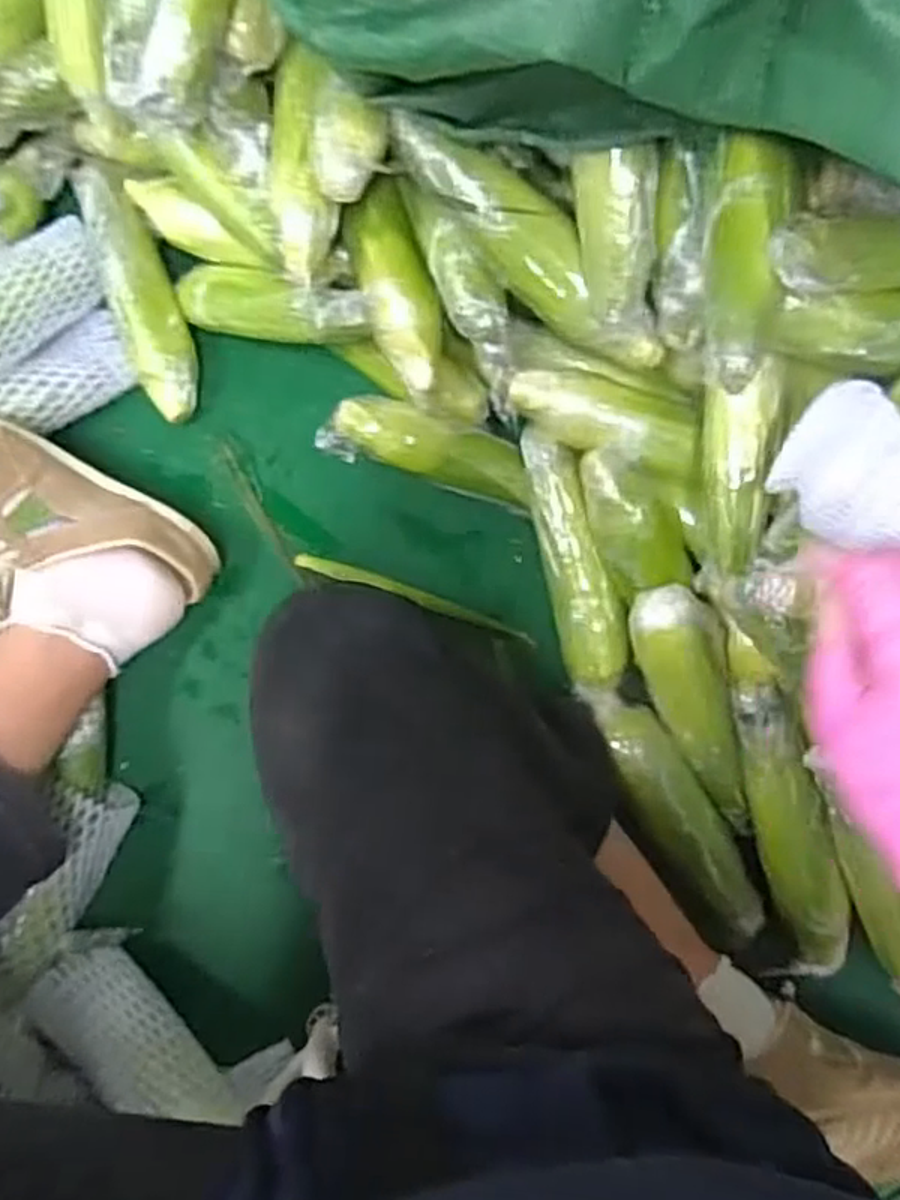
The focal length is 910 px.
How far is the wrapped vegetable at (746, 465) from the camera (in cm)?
60.4
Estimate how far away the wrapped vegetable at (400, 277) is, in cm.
67.8
